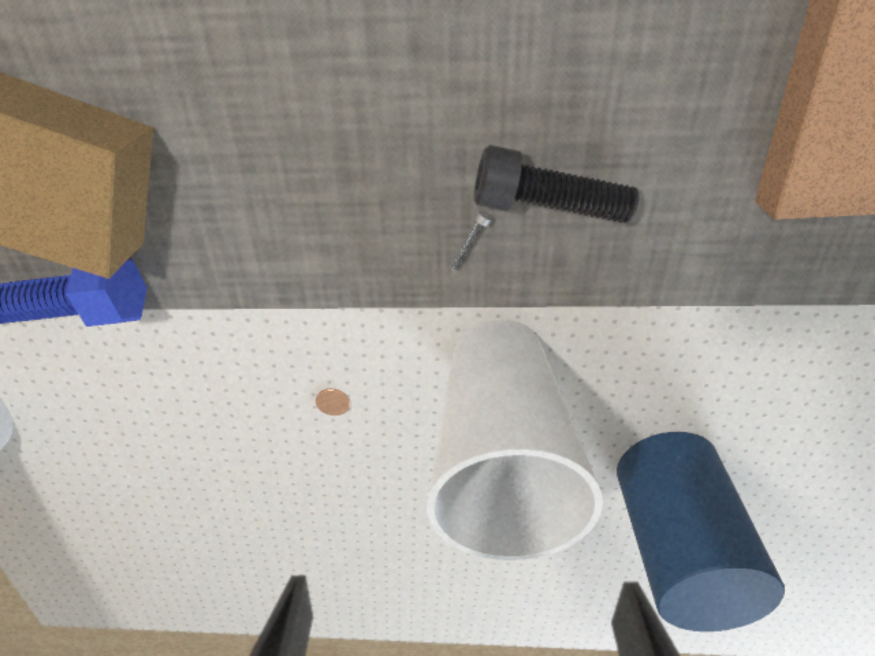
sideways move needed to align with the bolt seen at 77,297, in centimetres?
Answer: 16.8 cm left
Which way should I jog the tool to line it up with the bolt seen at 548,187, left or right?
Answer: right
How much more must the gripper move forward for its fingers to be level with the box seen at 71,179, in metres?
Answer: 0.138 m
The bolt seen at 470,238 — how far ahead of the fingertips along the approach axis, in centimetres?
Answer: 16.8 cm
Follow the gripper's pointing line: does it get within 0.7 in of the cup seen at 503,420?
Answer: no
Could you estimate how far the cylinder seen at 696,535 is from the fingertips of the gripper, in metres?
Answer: 0.206 m
